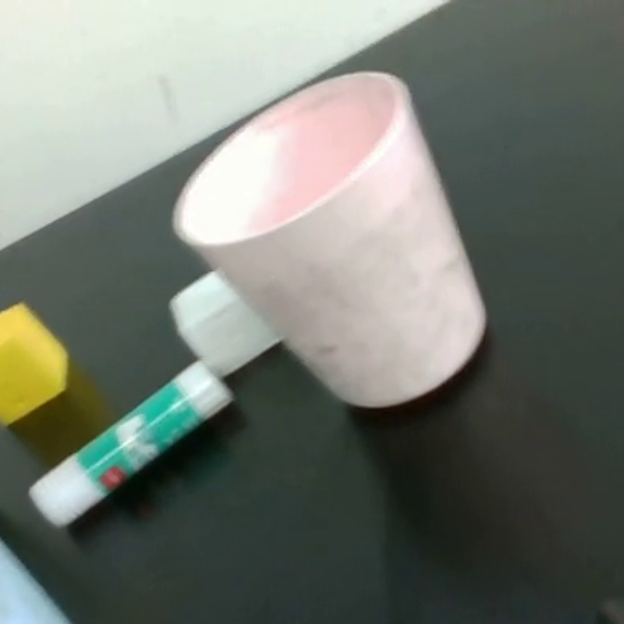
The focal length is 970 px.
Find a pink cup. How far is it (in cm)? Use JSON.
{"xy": [333, 243], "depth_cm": 23.8}
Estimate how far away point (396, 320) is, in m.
0.260
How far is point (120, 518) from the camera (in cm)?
32.6
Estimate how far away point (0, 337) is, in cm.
41.2
